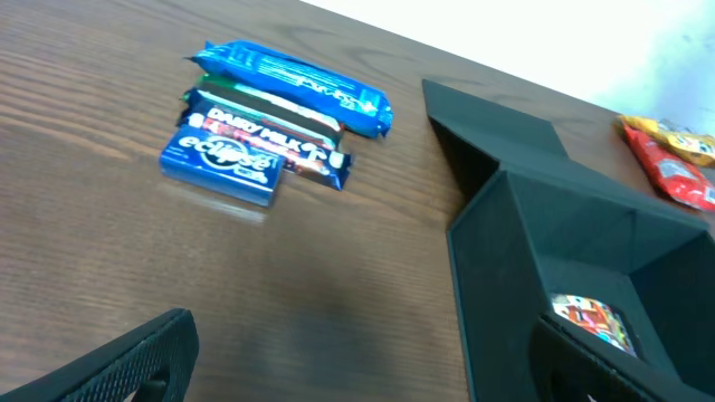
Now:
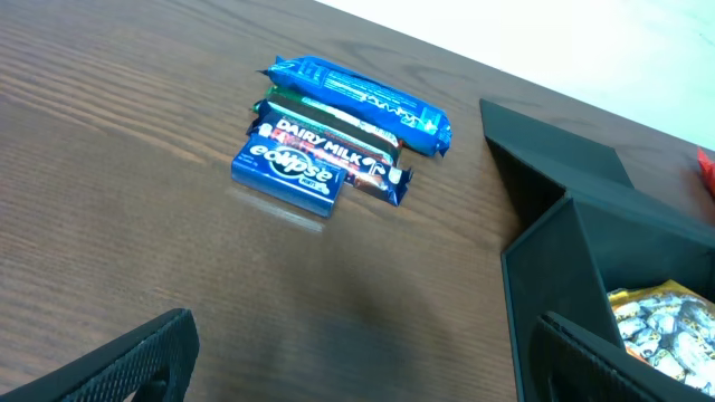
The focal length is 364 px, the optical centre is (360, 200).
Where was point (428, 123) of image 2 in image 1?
[367, 105]
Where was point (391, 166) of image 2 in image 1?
[332, 151]
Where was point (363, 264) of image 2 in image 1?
[308, 251]
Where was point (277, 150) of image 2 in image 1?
[209, 140]
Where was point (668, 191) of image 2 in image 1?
[599, 159]
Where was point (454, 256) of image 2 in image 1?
[400, 236]
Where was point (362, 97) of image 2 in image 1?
[298, 81]
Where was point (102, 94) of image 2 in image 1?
[1, 88]
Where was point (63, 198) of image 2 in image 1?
out of view
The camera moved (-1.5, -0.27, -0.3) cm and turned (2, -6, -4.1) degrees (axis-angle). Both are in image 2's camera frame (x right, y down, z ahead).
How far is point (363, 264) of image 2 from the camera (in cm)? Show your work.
Same point in image 1: (308, 251)
Lens distortion: small
With the camera's turn undone = (308, 251) rotated by (-2, 6, 4.1) degrees = (342, 261)
Shift in x = 342 - 363 = -21 px
Pixels from centre = 342 - 360 = -18 px
Depth = (focal length × move right - pixels from centre × move ahead) / shift = (364 × (-1.5) - (-18) × (-0.3)) / (-21) = (-546 - 5.4) / (-21) = -551.4 / (-21) = 26.3 cm
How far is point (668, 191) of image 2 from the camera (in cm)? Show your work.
Same point in image 1: (599, 159)
Lens distortion: small
With the camera's turn undone = (599, 159) rotated by (-2, 6, 4.1) degrees = (659, 189)
Shift in x = 659 - 668 = -9 px, too small to triangulate
Depth by eye ≈ 46.5 cm
